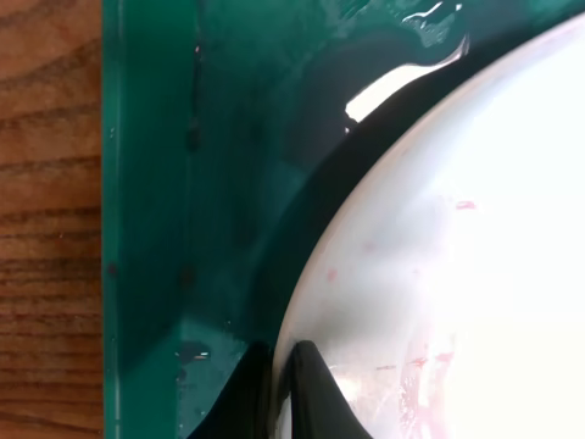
Report the depth value at the point at (404, 42).
0.084 m

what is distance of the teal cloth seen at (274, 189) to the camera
Not visible

Next, the distance between the point at (252, 245) and the point at (357, 368).
0.041 m

What's the camera depth reading for the tray floor seen at (205, 183)?
0.091 m

